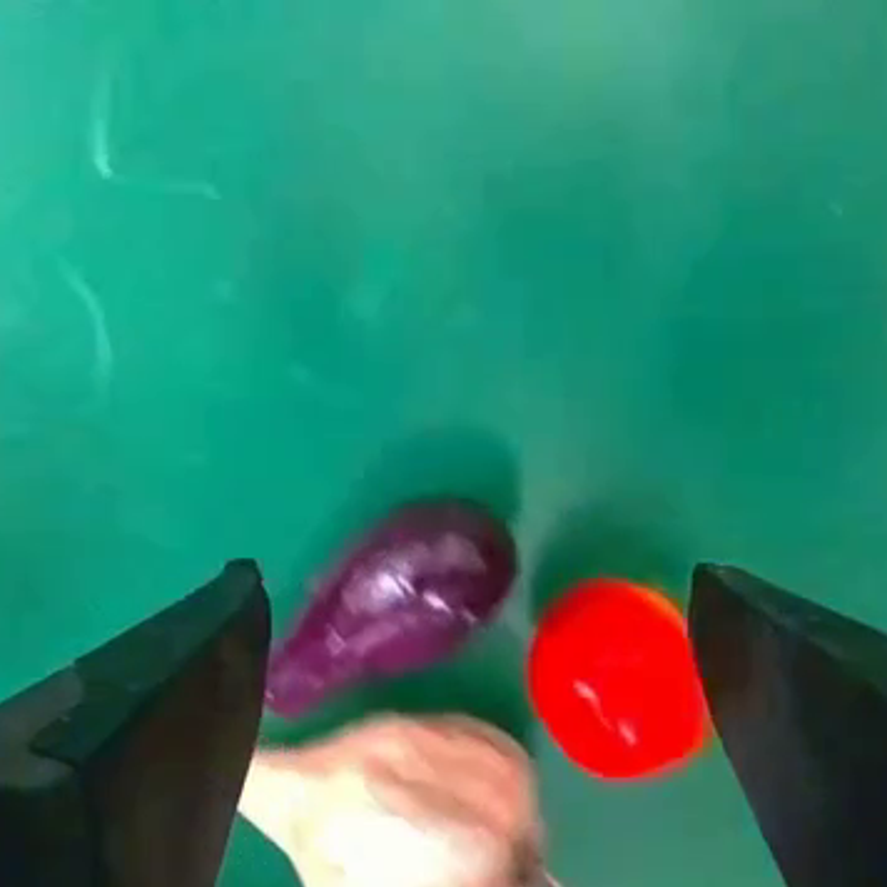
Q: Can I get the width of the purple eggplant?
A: I'd say 2.4 centimeters.
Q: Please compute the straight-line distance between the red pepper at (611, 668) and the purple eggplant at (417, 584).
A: Looks like 3.3 centimeters.
